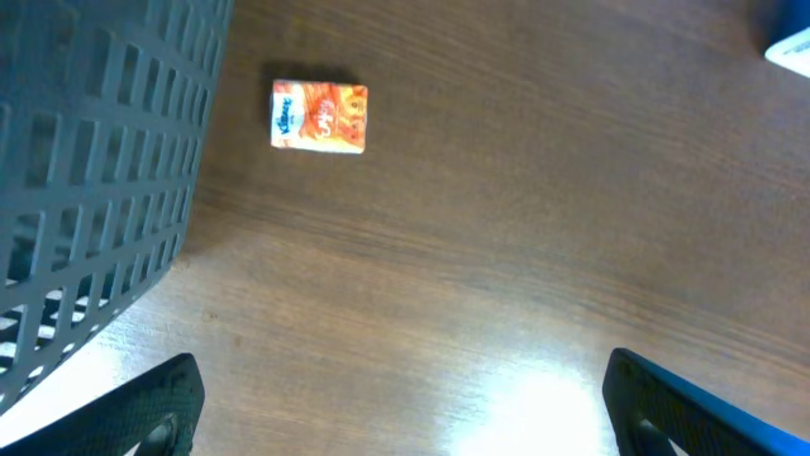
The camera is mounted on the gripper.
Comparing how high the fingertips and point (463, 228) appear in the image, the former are lower.
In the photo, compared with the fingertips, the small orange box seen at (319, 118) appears higher.
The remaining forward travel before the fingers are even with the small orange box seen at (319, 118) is 25.9 cm.
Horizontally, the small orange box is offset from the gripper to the left.
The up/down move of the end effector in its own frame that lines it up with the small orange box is 0.7 cm up.
